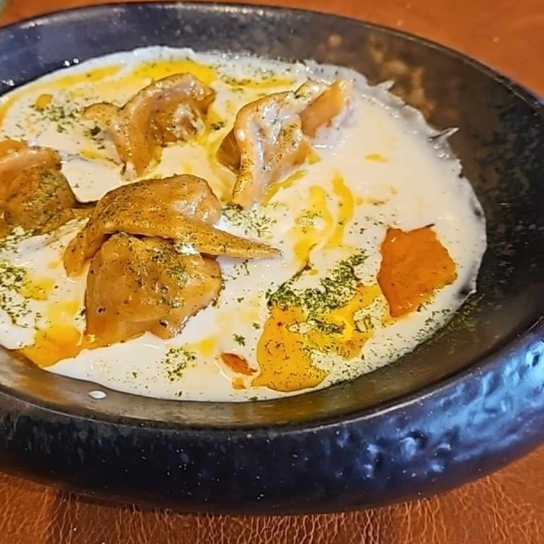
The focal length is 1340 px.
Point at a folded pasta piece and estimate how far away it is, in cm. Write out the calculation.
Location: (161, 218)
Edges: (85, 226), (276, 249)
Size in the image = √((276 - 85)² + (249 - 226)²) = 192 px
Actual size ≈ 5.2 cm
Distance = focal length × actual size / size in the image = 1340 × 5.2 / 192 = 36.3 cm
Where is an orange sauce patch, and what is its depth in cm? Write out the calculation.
Location: (413, 268)
Edges: (396, 317), (428, 226)
Size in the image = √((428 - 396)² + (317 - 226)²) = 96 px
Actual size ≈ 2.7 cm
Distance = focal length × actual size / size in the image = 1340 × 2.7 / 96 = 37.7 cm
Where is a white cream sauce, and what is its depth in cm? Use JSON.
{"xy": [289, 224], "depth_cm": 38.5}
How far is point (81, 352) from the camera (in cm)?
34.4
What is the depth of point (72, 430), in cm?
30.7
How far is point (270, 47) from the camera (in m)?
0.451
